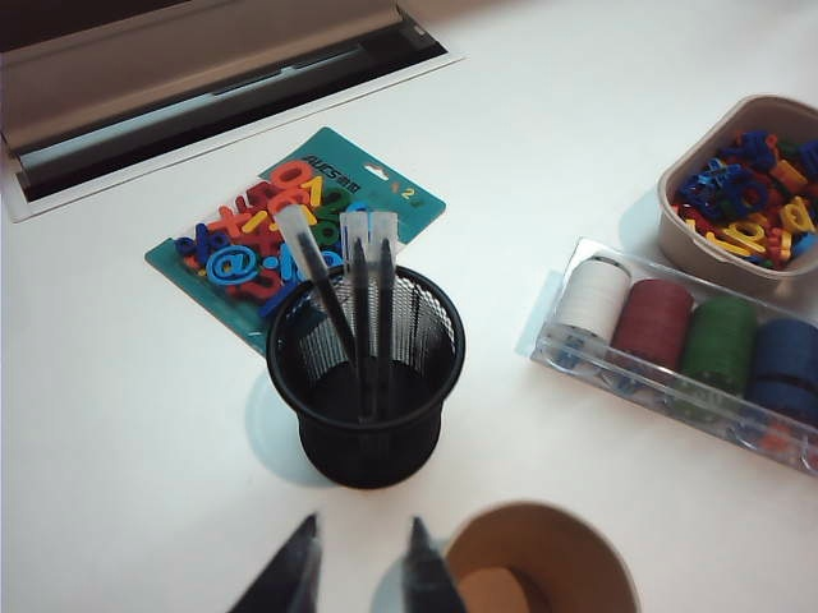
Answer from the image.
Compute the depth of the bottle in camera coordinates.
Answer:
I don't see the bottle anywhere in the frame.
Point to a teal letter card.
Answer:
[257, 244]
